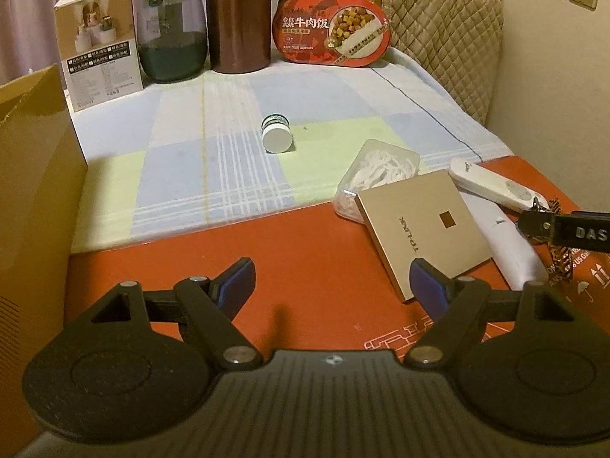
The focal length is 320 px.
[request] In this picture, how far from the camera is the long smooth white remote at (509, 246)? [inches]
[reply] roughly 8.9 in
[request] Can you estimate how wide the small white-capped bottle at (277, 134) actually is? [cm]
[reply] roughly 3.1 cm
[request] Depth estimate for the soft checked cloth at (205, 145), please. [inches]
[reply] roughly 13.2 in
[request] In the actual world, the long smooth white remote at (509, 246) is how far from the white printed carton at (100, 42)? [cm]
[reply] roughly 58.0 cm
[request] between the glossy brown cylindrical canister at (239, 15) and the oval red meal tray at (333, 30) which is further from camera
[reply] the oval red meal tray
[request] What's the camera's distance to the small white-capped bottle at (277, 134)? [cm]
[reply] roughly 32.0 cm
